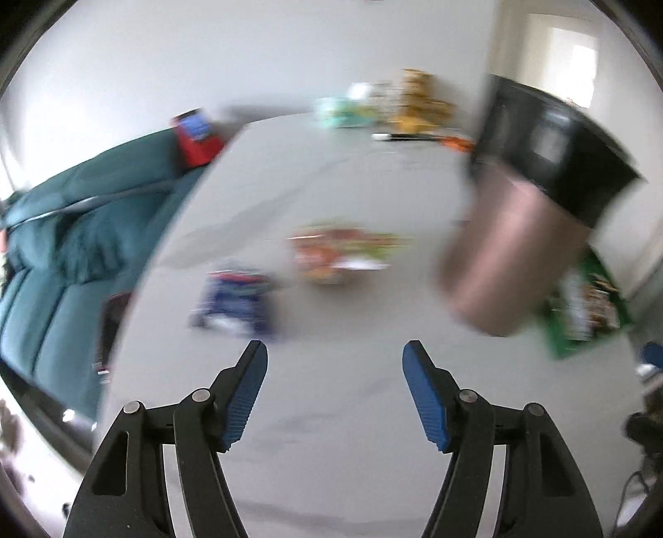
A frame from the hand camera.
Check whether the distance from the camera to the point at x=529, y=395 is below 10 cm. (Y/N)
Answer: N
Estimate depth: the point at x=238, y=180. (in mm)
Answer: Estimated at 407 mm.
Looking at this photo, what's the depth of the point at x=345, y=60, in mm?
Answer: Approximately 609 mm.
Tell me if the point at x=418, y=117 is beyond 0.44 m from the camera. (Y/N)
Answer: Y
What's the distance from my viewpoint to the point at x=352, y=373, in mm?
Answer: About 216 mm from the camera.
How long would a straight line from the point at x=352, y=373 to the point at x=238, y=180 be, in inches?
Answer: I get 14.7 in.
